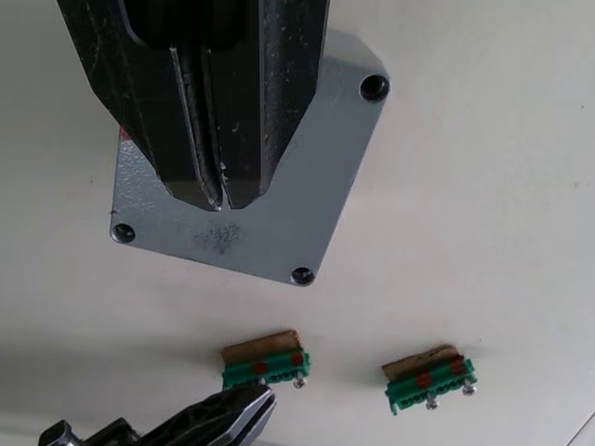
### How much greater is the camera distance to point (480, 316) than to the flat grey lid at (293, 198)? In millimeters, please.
Approx. 97 millimeters.

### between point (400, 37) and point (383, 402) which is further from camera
Point (383, 402).

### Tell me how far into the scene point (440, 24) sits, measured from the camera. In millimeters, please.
Approx. 173 millimeters.

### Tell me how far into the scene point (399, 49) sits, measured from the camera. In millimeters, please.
Approx. 177 millimeters.

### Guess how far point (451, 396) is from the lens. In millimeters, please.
Approx. 275 millimeters.

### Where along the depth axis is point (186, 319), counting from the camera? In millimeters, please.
Approx. 243 millimeters.

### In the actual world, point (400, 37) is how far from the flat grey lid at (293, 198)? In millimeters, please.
Approx. 77 millimeters.

